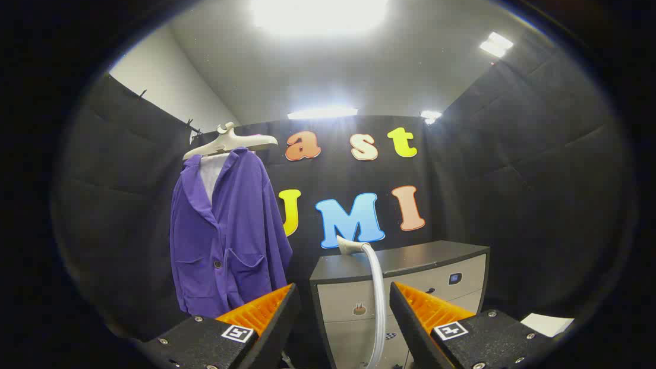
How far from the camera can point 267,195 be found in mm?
546

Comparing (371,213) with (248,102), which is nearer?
(371,213)

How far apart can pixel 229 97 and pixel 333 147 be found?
8.304ft

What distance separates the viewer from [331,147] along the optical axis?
124.6 centimetres

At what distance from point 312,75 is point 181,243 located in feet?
8.964

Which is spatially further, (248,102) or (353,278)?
(248,102)

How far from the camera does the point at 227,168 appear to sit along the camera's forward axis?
1.736ft

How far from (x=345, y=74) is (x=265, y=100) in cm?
137.7

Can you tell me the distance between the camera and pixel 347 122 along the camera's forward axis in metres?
1.351

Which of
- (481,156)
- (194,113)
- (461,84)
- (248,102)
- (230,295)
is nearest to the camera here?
(230,295)

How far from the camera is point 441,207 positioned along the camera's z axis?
0.996m

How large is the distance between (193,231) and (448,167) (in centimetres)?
131.4

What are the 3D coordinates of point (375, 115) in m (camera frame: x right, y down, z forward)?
(0.349, -0.615, 1.383)

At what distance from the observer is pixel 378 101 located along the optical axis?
2937mm

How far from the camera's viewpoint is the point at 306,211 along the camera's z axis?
42.08 inches

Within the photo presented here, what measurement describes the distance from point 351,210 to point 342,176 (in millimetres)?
240

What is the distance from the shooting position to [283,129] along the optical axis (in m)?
1.315

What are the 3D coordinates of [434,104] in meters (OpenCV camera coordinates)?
(1.795, -1.674, 2.784)

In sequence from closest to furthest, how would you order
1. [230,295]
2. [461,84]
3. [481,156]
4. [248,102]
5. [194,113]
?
1. [230,295]
2. [481,156]
3. [194,113]
4. [461,84]
5. [248,102]

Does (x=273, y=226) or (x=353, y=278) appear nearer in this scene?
(x=353, y=278)

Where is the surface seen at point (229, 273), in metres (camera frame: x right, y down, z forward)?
(-0.263, 0.256, 0.411)

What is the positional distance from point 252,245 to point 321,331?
1.073ft

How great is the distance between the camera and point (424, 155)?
3.947 feet
